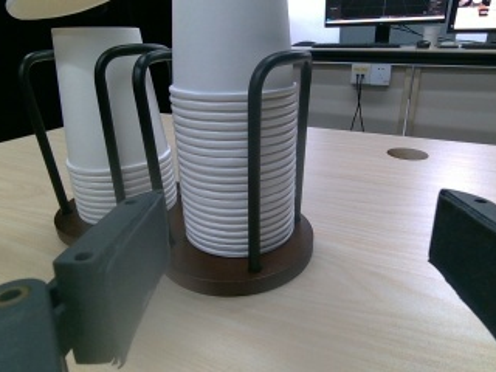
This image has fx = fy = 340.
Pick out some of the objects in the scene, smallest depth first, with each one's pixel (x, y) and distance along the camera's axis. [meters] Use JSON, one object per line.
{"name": "white paper cup stack", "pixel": [217, 45], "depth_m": 0.162}
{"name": "white paper cup stack", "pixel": [76, 50], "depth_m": 0.201}
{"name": "white power outlet", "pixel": [380, 73], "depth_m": 1.474}
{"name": "white power outlet", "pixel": [358, 70], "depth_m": 1.508}

